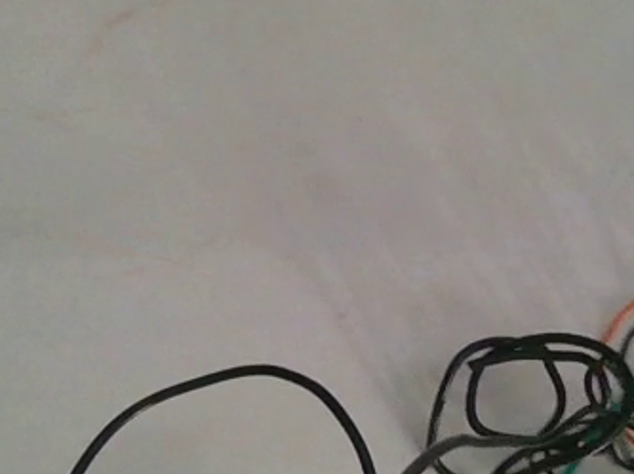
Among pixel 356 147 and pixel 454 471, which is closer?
pixel 454 471

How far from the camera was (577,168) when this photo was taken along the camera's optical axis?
0.805 ft

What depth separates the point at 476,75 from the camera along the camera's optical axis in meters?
0.247

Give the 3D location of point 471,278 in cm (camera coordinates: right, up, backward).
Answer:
(4.7, -1.3, -22.5)

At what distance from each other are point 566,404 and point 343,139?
0.345ft

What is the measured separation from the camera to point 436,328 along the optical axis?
0.218 m

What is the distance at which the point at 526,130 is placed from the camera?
0.245 metres

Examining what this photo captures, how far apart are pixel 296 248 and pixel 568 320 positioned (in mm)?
88

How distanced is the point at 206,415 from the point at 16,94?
10.2cm

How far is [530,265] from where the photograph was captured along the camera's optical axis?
0.758ft

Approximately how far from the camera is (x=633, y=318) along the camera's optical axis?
0.234m

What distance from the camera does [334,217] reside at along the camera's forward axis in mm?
222

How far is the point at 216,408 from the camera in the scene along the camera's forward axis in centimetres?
19.9

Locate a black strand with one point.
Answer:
(244, 374)

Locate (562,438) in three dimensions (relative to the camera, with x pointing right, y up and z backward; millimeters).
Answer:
(72, -59, -212)

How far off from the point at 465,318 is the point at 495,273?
0.060 feet

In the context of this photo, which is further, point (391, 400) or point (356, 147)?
point (356, 147)
